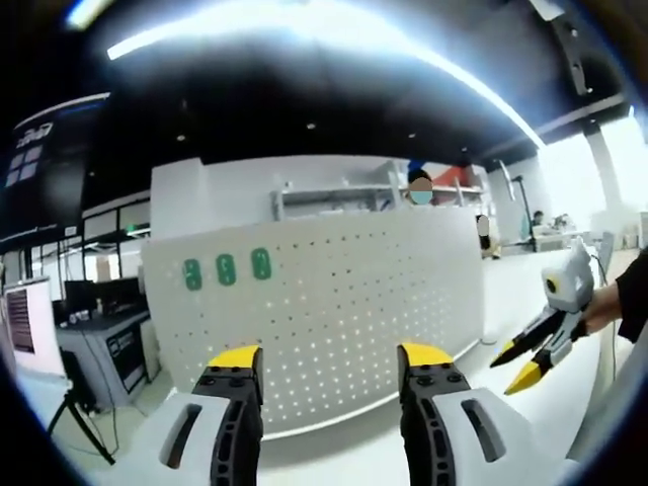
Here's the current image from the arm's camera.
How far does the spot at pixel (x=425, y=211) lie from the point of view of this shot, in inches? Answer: 15.9 inches
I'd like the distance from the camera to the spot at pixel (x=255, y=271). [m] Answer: 0.289 meters
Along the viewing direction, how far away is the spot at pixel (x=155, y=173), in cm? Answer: 208.5 centimeters
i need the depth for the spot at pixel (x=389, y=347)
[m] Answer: 0.349 meters
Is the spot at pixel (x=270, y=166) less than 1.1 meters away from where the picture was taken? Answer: no
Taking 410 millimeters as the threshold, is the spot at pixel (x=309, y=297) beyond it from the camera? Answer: no
